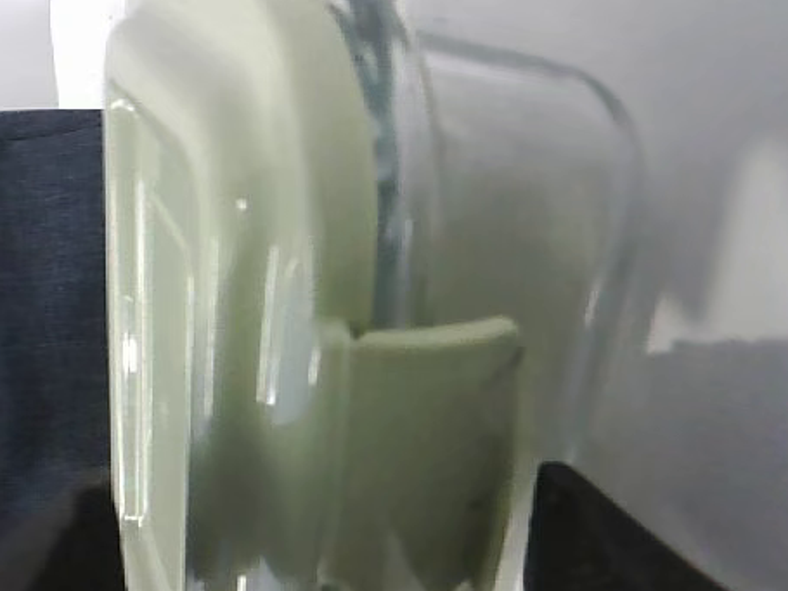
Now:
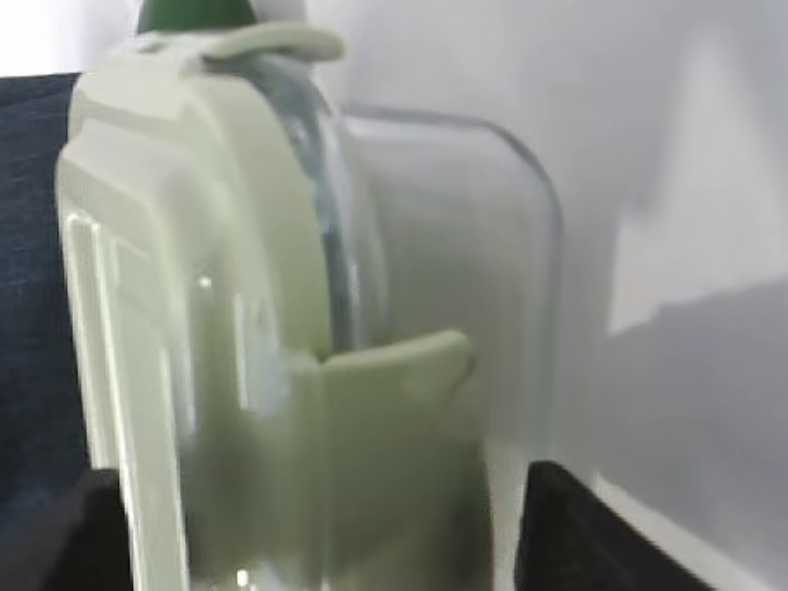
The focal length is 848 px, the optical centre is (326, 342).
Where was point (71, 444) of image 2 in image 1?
[92, 425]
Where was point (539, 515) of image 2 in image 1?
on the gripper
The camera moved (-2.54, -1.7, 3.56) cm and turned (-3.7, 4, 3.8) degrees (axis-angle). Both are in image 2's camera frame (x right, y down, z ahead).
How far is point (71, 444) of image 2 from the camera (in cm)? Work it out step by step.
Same point in image 1: (92, 425)
Lens distortion: small
With the camera's turn undone = (92, 425) rotated by (3.7, -4, -3.8) degrees = (33, 389)
Parallax in y = 389 - 444 = -55 px
Pixels from centre = 389 - 342 = 47 px
Depth = (focal length * move down - pixels from centre * move ahead) / parallax = (848 * (-1.7) - 47 * 3.56) / (-55) = (-1441.6 - 167.32) / (-55) = -1608.92 / (-55) = 29.3 cm
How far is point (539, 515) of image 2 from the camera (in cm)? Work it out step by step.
Same point in image 1: it moves with the camera, so can't triangulate
Estimated depth: about 10.9 cm
